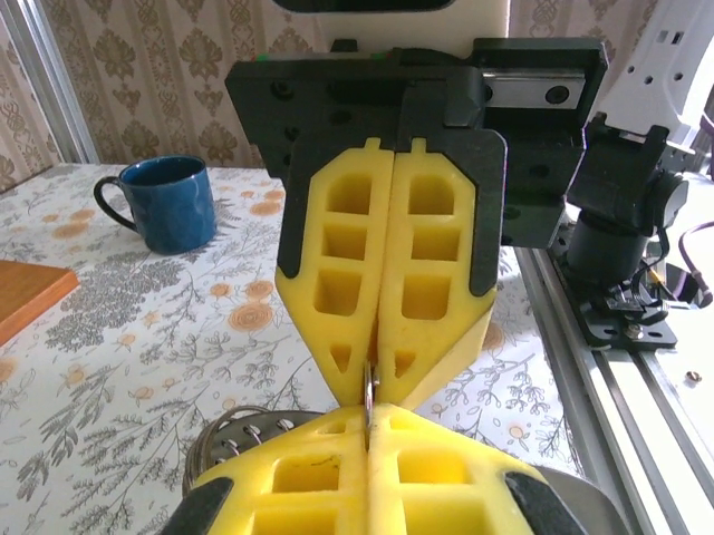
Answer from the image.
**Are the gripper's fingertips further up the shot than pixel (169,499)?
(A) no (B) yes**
B

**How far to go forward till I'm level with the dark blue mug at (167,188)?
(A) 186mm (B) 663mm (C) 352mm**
C

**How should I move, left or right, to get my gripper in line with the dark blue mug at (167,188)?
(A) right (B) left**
B

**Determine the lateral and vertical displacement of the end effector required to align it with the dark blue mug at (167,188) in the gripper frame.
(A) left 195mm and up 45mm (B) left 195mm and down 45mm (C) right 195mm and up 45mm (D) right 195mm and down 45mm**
B

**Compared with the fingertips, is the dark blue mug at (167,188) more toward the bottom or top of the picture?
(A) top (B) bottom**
A

